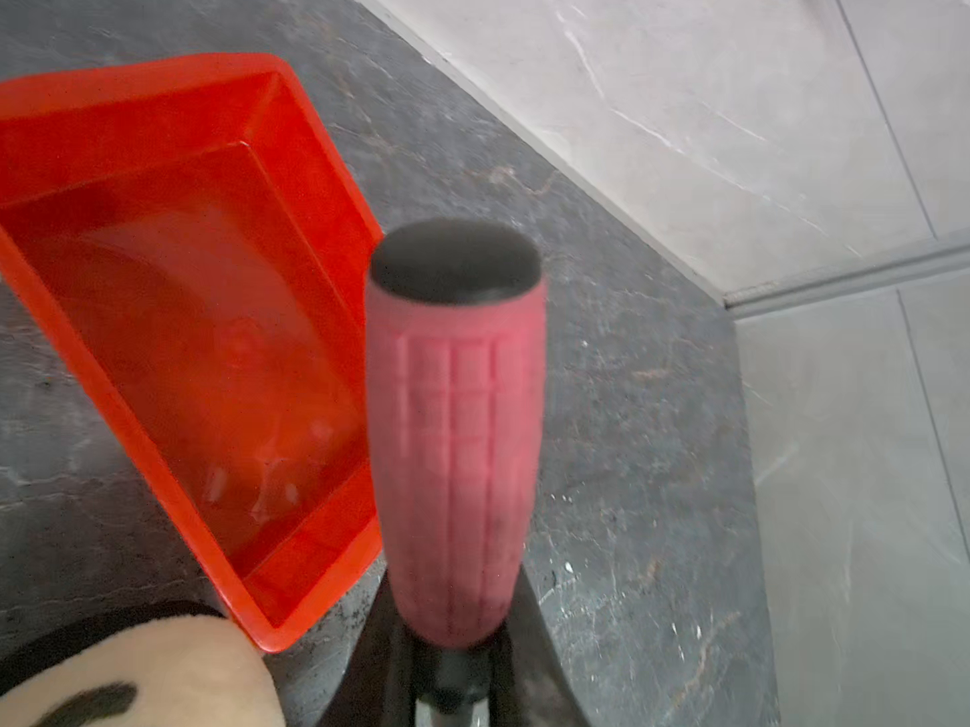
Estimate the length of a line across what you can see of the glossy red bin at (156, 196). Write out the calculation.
Actual span ≈ 13.3 cm
Opposite edges: (85, 387), (361, 195)
Span in the image = √((361 - 85)² + (387 - 195)²) = 336 px
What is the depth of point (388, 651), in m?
0.070
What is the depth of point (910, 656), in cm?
49.6
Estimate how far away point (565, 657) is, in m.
0.321
